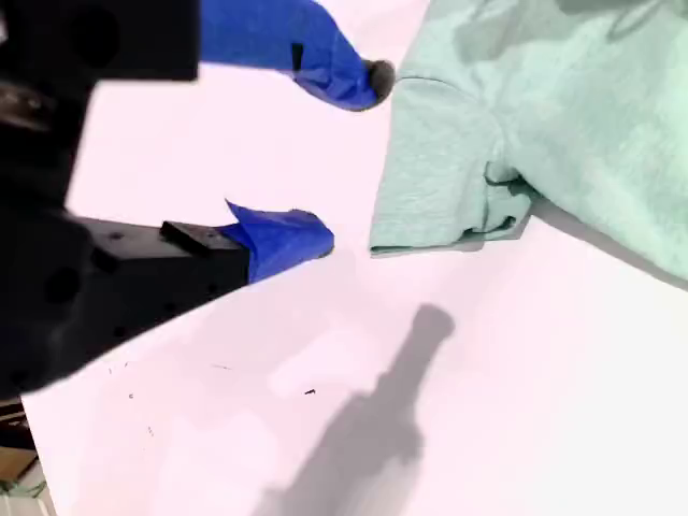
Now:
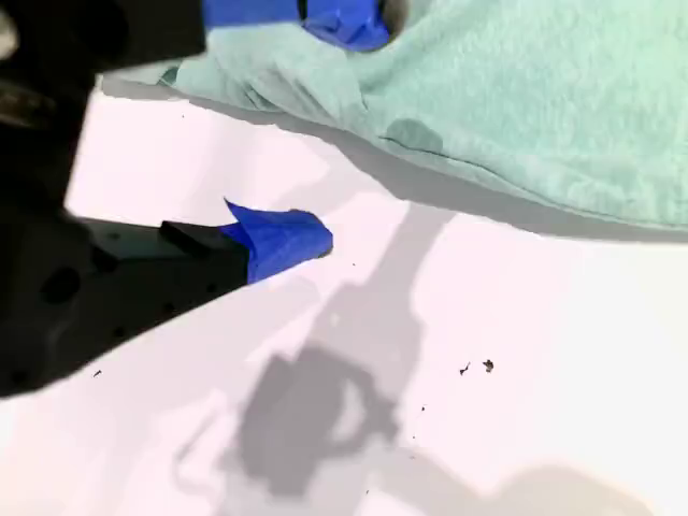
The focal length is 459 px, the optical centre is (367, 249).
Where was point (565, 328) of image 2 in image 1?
out of view
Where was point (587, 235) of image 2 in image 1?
out of view
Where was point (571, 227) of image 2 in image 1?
out of view
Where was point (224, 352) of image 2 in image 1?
[539, 469]
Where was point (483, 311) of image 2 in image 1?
out of view
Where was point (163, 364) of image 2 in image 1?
[439, 450]
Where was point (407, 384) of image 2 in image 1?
out of view
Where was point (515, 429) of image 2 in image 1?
out of view
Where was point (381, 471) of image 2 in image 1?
out of view
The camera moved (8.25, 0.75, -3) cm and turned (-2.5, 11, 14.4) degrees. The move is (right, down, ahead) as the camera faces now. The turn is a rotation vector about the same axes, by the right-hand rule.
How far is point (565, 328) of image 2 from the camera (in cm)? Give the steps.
In image 1: out of view, so can't triangulate
Estimated depth: about 11.7 cm
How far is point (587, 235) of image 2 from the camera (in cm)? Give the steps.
In image 1: out of view, so can't triangulate
Estimated depth: about 12.0 cm
